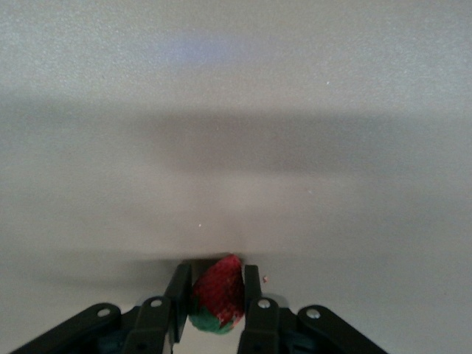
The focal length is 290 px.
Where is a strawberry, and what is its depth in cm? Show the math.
Pixel: (217, 296)
Endpoints: (216, 263), (216, 332)
Apparent span = 332 − 263 = 69 px
Real span ≈ 3.3 cm
Distance from the camera = focal length × real span ÷ apparent span = 290 × 3.3 ÷ 69 = 13.9 cm
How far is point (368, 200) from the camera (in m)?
0.157
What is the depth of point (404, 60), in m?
0.137
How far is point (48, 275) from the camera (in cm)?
15.5
